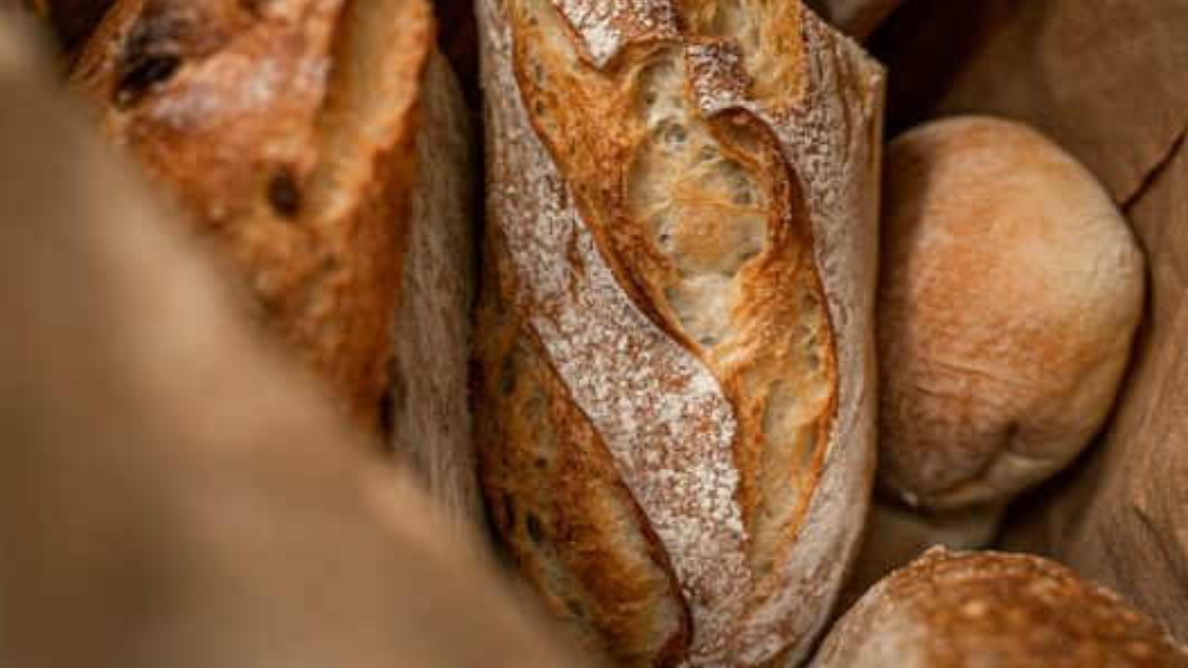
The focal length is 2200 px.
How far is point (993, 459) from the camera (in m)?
0.502
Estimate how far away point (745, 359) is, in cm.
44.6
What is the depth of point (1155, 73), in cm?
49.3
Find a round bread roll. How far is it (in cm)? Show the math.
Location: (997, 312)
Edges: (979, 502), (1011, 122)
Span in pixels = √((1011 − 979)² + (502 − 122)²) = 381 px
Physical span ≈ 8.5 cm
Depth = focal length × physical span ÷ span in pixels = 2200 × 8.5 ÷ 381 = 49.1 cm
